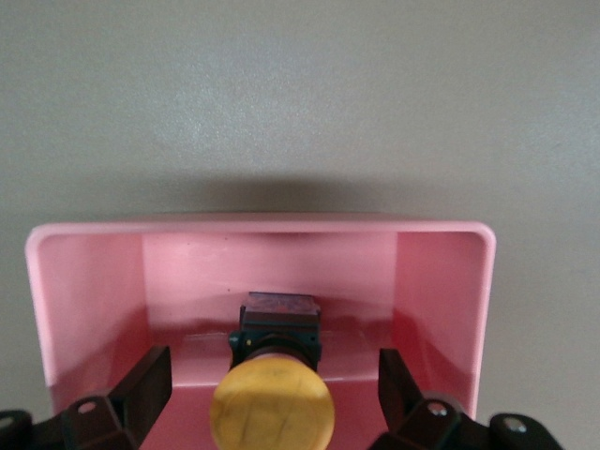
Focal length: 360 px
How far is the yellow cap near [272, 402] from my fingertips in millimetres?
55 mm
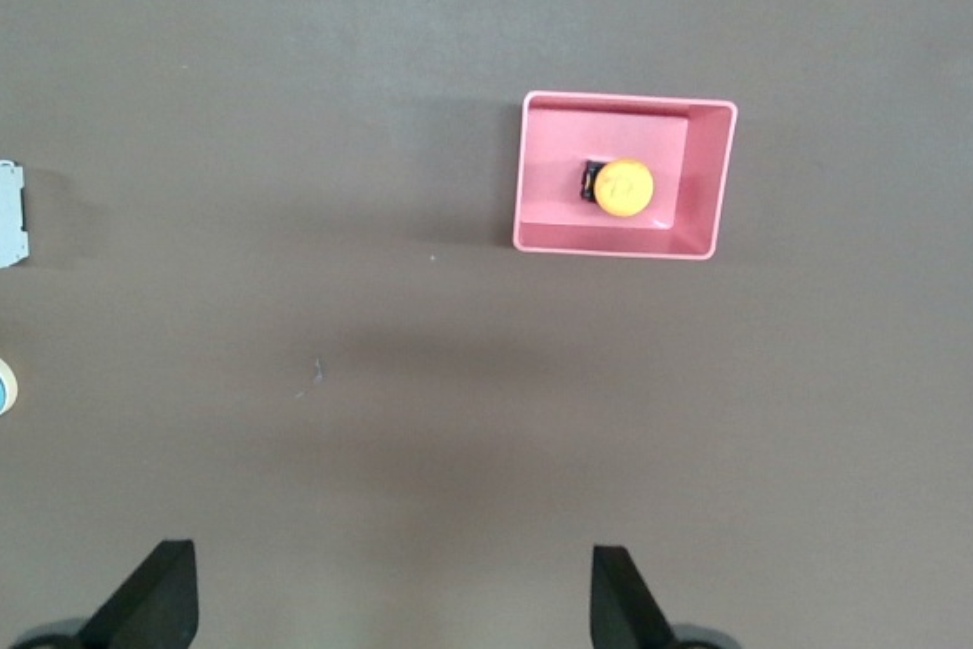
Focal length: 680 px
How far is the yellow cap near [624, 183] from my fingertips in millimetres?
349 mm
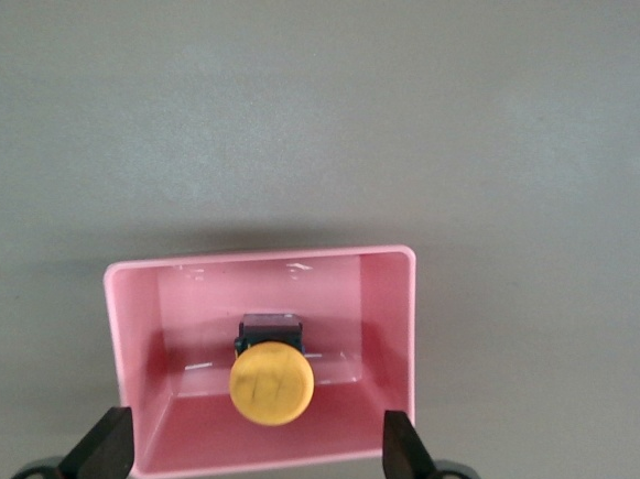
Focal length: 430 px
How far is the yellow cap near [271, 380] from my fingertips in millimetres?
31 mm
